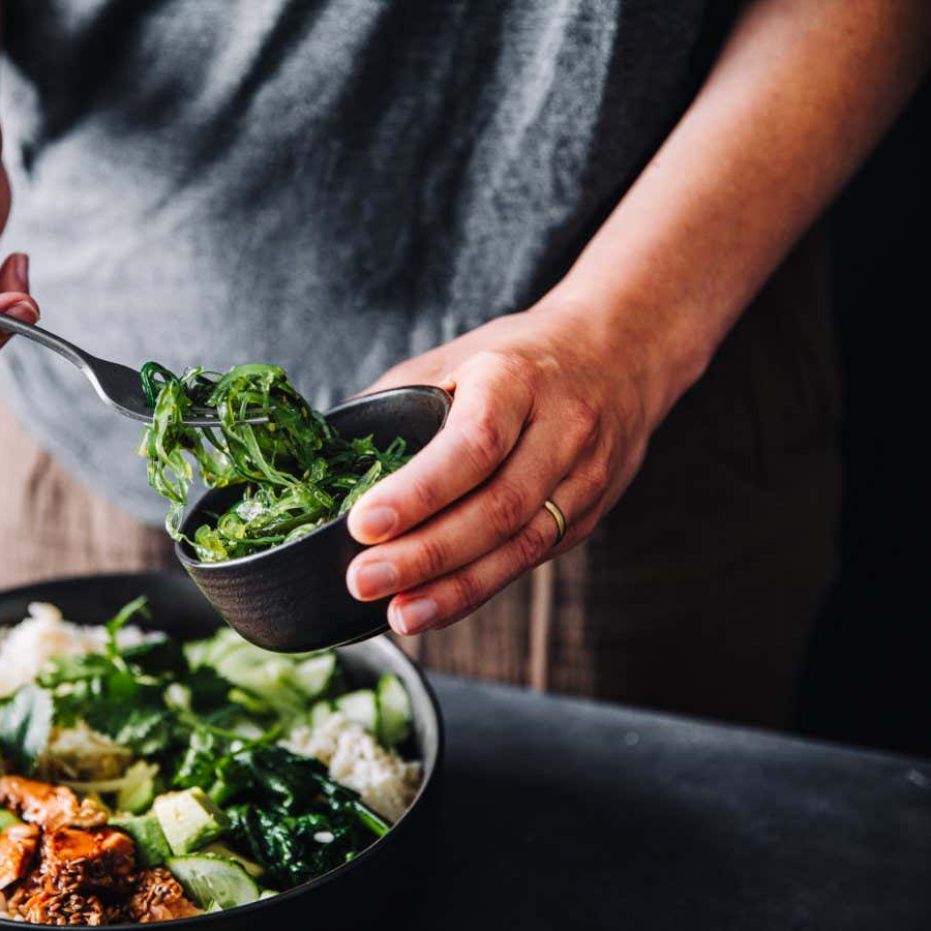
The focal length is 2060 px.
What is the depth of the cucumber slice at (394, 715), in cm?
78.1
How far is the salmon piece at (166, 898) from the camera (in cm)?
68.8
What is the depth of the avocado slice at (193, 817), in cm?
71.5
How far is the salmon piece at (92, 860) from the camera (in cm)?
69.3
